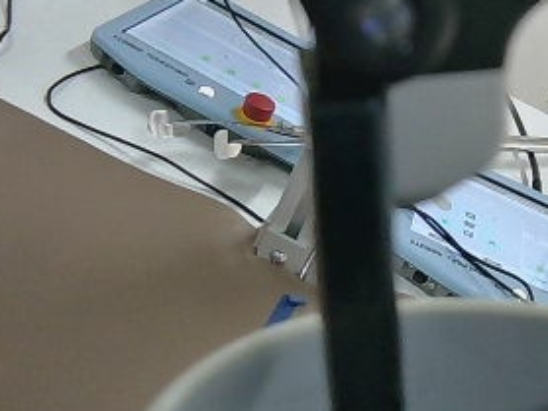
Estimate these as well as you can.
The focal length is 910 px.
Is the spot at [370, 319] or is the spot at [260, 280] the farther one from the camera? The spot at [260, 280].
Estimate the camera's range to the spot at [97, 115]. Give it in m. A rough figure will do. 0.82 m.
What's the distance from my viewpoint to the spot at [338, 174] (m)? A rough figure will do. 0.10 m.
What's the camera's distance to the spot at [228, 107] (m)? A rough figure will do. 0.84 m.
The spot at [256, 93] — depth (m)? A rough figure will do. 0.83 m.
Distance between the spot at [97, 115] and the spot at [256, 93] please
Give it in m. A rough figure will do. 0.14 m.
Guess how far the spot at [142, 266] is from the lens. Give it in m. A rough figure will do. 0.52 m.
